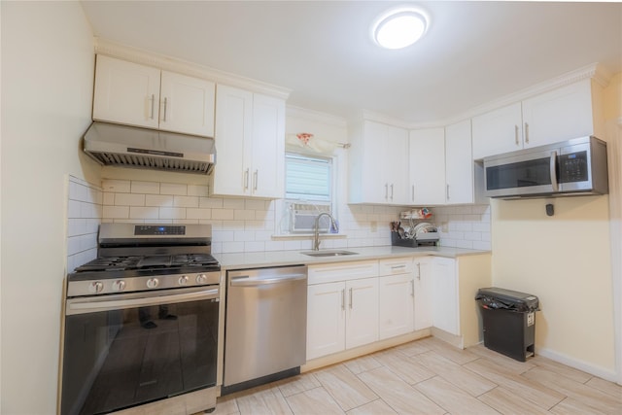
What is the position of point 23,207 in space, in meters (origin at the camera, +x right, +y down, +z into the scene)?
(-1.08, 0.00, 0.97)

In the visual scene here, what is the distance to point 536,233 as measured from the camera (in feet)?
7.98

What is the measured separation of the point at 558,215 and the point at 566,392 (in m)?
1.37

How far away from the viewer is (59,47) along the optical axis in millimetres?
1211

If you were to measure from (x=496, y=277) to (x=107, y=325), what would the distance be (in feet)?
11.0

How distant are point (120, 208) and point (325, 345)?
194cm

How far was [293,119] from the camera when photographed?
276 cm

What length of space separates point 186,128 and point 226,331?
1498 mm

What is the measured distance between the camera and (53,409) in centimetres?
126

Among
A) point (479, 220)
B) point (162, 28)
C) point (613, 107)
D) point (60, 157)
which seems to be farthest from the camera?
point (479, 220)

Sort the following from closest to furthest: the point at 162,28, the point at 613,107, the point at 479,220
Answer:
1. the point at 162,28
2. the point at 613,107
3. the point at 479,220

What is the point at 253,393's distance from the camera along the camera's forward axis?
6.00ft

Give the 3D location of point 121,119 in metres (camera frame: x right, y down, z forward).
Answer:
(-1.29, -0.61, 1.77)

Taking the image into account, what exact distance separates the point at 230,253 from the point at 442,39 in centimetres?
227

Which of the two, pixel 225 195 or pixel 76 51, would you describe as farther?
pixel 225 195

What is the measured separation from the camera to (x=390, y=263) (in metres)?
2.47

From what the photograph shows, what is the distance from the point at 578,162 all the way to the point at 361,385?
2.33 m

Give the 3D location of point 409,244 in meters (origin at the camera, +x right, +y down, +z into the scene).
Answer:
(1.16, 0.44, 3.04)

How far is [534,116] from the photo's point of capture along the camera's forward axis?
7.47ft

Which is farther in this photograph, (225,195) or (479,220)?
(479,220)

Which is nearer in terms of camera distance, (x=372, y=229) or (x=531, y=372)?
(x=531, y=372)

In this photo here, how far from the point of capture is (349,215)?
3.05 meters

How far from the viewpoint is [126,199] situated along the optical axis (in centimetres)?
200
